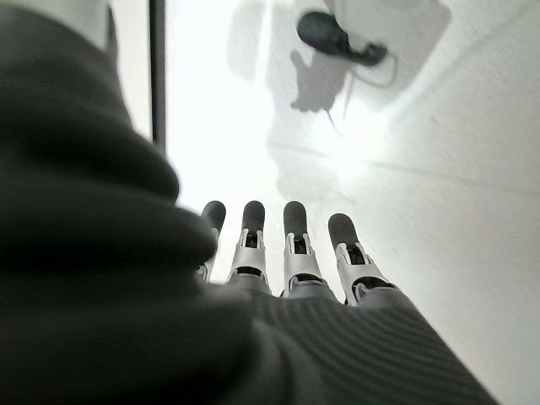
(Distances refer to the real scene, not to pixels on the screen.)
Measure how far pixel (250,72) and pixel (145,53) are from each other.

23.0cm

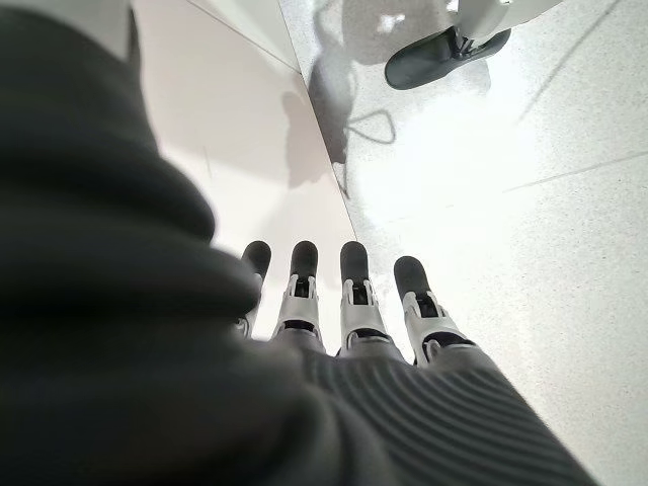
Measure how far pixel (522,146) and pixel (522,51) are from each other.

14.4cm

